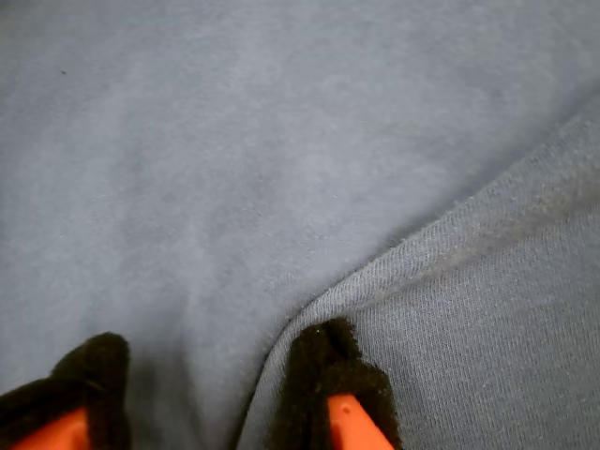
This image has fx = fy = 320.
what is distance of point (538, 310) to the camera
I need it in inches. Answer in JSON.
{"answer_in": 3.9}

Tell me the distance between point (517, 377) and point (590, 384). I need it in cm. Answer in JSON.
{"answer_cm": 2.0}

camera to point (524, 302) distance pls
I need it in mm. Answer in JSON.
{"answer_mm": 100}

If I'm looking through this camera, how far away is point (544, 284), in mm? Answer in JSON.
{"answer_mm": 99}

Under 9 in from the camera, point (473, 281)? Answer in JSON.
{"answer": true}

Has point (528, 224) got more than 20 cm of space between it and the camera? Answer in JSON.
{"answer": false}

